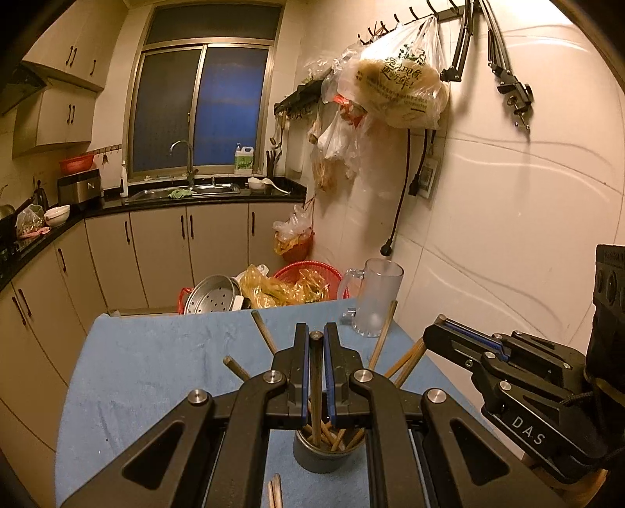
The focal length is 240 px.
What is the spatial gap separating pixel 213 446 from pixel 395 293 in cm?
43.8

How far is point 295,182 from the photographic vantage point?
5.053 feet

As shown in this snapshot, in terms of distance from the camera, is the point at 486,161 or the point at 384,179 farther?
the point at 384,179

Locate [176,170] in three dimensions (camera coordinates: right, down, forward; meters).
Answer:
(-1.064, -0.765, 1.558)

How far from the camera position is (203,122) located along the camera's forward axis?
1.460m

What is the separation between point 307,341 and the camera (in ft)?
0.349

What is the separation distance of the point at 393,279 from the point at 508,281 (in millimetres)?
249

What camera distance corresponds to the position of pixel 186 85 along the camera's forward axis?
49.31 inches

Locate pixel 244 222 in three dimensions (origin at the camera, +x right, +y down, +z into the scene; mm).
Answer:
(-393, -263, 1339)

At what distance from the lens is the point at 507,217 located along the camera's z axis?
34.7cm

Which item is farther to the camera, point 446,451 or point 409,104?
point 409,104

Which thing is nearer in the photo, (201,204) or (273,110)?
(201,204)

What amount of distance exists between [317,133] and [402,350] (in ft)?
3.449

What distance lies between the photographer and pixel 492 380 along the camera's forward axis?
8.2 centimetres

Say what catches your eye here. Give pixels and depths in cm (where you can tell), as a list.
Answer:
- sink (217, 189)
- small grey cup (326, 455): 18.1 cm
- frosted glass mug (375, 299)
- metal steamer (215, 299): 82.7 cm
- red basket (309, 270): 97.6 cm

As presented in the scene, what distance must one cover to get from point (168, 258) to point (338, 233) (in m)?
1.006

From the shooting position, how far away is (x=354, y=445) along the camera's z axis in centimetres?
19.1

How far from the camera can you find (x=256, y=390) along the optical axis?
2.85 inches
